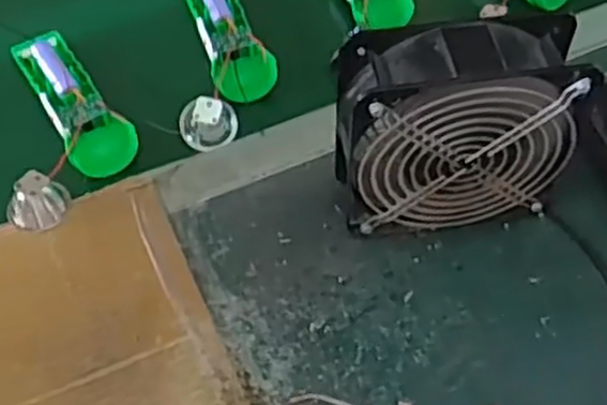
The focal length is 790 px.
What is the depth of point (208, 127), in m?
0.600
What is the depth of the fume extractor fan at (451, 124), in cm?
52.0
